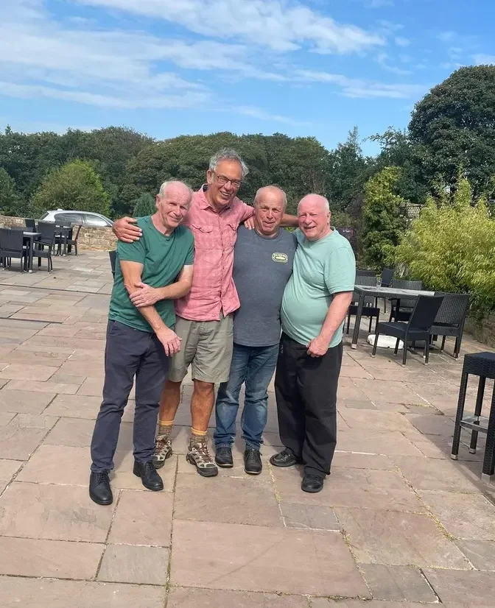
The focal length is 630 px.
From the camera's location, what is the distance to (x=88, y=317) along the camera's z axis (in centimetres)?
780

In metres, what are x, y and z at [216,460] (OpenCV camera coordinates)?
(-0.17, 0.86, 3.46)

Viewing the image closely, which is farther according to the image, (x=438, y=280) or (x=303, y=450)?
(x=438, y=280)

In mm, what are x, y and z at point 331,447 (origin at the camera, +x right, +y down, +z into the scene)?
(440, 757, 3330)

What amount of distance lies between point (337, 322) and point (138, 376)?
1016mm

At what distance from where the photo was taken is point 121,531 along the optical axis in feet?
8.64

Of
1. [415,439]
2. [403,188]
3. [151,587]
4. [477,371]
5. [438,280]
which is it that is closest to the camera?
[151,587]

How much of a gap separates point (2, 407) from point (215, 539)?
206 centimetres

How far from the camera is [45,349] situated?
5.85 metres

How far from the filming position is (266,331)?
10.8 feet

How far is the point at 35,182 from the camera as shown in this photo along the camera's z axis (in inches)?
1901

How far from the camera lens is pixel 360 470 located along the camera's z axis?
3594 mm

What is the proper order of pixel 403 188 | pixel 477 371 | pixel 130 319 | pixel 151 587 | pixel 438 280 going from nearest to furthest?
pixel 151 587, pixel 130 319, pixel 477 371, pixel 438 280, pixel 403 188

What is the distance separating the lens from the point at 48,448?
11.3 ft

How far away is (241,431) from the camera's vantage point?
4137 millimetres

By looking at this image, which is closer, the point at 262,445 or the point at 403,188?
the point at 262,445

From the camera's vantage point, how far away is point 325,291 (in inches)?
127

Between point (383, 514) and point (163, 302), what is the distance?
147 centimetres

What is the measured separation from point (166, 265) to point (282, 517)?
1.28m

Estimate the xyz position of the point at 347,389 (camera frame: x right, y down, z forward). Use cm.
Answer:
(85, 73, 542)

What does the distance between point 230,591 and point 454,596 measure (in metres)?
0.84

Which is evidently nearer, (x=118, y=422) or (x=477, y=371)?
(x=118, y=422)

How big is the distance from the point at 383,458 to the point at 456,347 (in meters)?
3.81
